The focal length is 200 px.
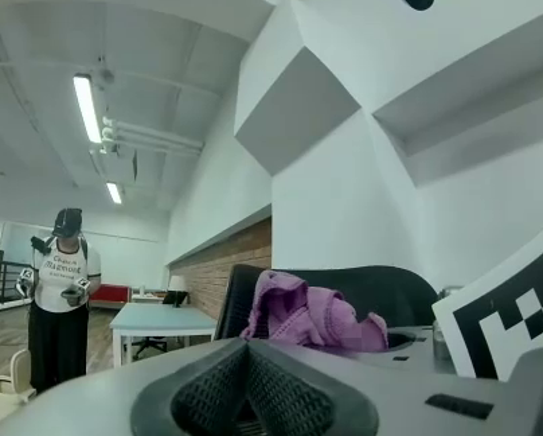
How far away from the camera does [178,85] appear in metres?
1.898

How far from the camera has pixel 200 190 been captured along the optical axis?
2.187 meters

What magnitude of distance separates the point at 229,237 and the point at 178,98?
1.857 metres

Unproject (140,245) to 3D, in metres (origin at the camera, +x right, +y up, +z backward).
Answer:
(-3.106, -0.610, -4.186)

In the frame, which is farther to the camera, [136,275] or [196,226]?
[136,275]

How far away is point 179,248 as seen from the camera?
2870mm

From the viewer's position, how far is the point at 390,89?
433 millimetres

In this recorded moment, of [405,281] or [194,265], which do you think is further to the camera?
[194,265]

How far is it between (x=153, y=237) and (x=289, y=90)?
484.9cm

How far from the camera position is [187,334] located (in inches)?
47.95

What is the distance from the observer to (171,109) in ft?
7.841

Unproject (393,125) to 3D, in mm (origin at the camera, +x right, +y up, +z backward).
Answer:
(338, 258, -512)

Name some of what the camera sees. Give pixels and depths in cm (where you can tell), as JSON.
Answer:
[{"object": "white table", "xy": [156, 319], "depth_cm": 131.3}, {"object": "cloth", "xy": [312, 314]}]

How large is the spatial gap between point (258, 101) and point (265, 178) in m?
0.418

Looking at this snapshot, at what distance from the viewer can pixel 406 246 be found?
0.402m

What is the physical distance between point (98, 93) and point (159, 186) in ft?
7.576

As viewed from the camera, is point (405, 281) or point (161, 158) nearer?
point (405, 281)

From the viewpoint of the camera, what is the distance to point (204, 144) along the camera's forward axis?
8.206ft
